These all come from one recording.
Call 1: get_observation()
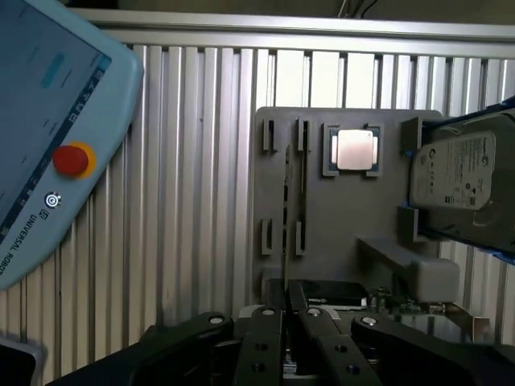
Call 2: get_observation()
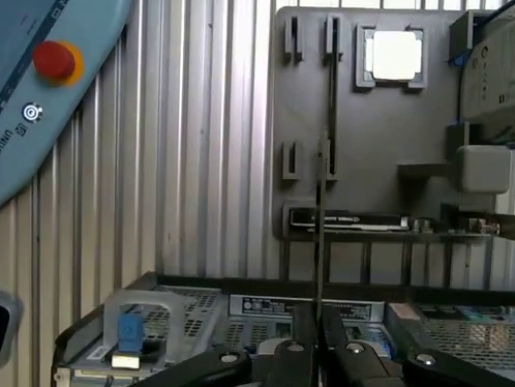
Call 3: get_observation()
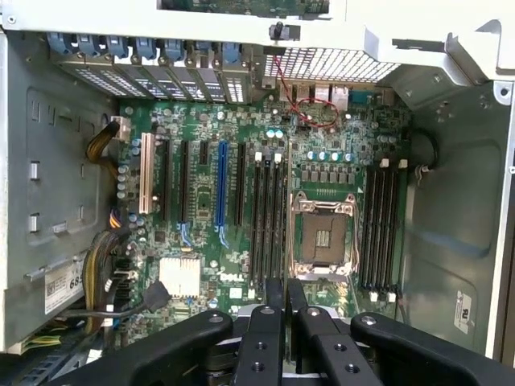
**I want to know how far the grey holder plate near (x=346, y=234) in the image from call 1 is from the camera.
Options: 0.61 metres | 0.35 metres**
0.35 metres

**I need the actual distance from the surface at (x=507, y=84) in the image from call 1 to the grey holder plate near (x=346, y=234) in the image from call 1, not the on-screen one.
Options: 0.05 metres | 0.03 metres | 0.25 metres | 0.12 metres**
0.25 metres

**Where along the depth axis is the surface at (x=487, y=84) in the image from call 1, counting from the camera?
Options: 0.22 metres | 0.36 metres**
0.36 metres

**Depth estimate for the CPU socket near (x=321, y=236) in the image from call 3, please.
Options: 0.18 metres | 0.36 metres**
0.36 metres

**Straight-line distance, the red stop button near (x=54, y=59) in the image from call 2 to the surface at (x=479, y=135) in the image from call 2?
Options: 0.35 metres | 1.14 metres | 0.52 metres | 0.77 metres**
0.35 metres

